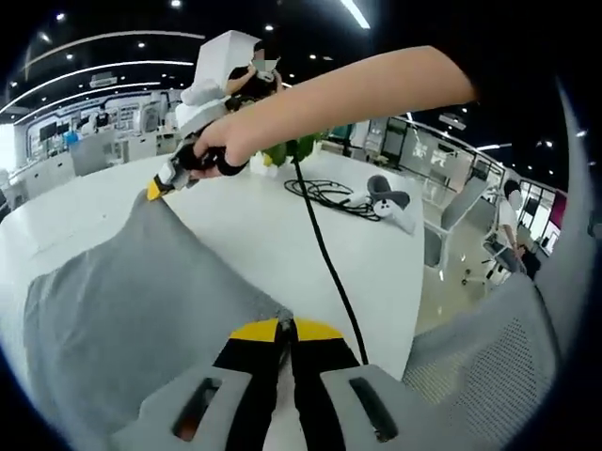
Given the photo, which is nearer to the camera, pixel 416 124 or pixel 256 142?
pixel 256 142

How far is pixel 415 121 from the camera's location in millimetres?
4299

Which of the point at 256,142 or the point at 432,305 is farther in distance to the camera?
the point at 432,305

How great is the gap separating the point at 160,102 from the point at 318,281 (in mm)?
6523

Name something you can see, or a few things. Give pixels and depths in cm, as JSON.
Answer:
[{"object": "white table", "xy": [273, 225], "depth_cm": 39.7}]

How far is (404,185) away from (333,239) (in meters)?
1.01

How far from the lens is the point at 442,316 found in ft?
4.15

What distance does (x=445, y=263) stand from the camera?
0.85 m

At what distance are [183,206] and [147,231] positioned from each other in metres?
0.19

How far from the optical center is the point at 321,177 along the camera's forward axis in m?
0.81

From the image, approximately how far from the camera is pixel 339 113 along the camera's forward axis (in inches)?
5.78

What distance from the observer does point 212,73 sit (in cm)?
227.0

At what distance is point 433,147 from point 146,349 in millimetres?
6270

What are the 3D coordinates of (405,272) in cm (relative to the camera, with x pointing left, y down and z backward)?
(-21.3, 8.3, -33.3)

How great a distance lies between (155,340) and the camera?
141 mm

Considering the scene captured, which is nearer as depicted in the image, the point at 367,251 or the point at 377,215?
the point at 367,251

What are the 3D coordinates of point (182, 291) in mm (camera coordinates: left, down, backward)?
(122, 69, -187)

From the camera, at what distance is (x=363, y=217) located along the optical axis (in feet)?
1.70
